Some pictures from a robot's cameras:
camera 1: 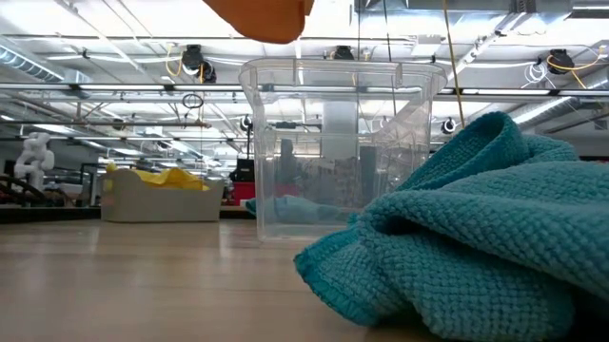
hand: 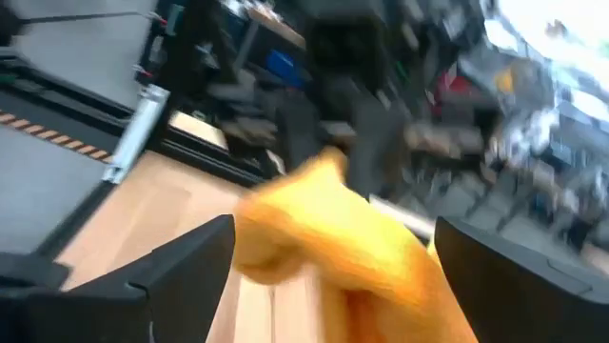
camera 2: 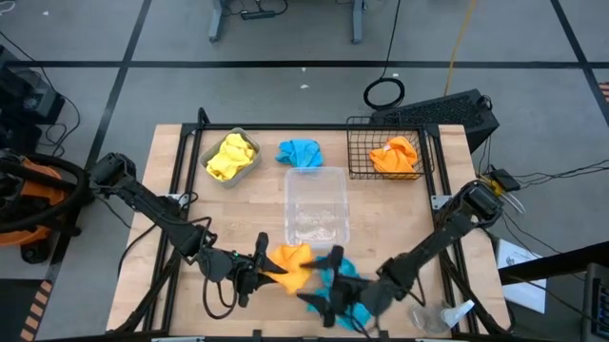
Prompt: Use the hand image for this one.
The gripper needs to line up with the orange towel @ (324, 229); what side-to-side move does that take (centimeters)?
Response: Left by 0.5 centimetres

